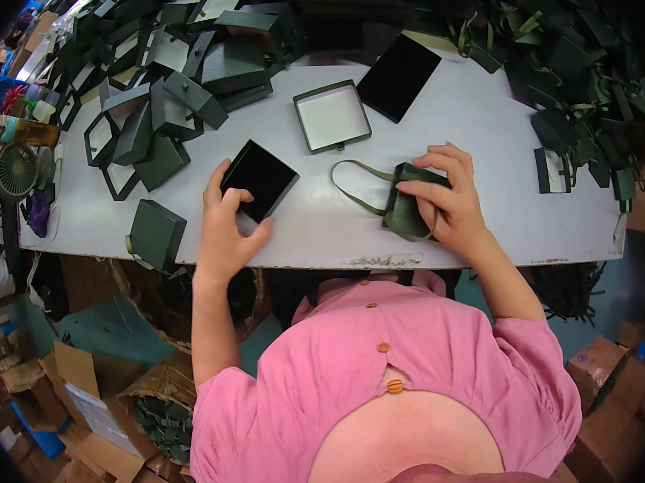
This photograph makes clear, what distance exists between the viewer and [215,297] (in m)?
0.316

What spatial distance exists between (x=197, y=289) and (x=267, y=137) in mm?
246

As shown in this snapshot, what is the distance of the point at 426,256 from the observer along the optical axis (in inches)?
14.19

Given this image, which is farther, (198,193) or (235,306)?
(235,306)

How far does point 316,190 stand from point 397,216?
0.396 ft

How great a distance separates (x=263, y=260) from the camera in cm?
37.1

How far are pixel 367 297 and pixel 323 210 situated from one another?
0.137m

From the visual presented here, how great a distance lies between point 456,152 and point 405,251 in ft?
0.555

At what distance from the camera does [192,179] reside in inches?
13.98

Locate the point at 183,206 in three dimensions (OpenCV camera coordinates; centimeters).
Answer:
(-23.2, -5.9, 36.3)

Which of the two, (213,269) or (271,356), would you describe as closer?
(271,356)

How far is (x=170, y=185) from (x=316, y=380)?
37.1cm

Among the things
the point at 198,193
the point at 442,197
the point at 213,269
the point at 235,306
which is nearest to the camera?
the point at 442,197

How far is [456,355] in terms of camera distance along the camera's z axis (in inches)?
7.75

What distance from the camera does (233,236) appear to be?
11.91 inches

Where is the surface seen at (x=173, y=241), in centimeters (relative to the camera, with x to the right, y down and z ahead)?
(-24.4, 0.1, 35.2)

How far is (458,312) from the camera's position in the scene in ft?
0.801

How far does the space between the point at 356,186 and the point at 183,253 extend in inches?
11.99

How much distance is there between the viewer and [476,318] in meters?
0.235

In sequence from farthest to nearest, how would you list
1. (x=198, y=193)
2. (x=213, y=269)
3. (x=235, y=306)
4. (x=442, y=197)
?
(x=235, y=306) > (x=198, y=193) > (x=213, y=269) > (x=442, y=197)

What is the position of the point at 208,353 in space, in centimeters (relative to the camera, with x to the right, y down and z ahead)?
(-17.5, 17.1, 32.3)

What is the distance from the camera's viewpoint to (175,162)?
1.049ft
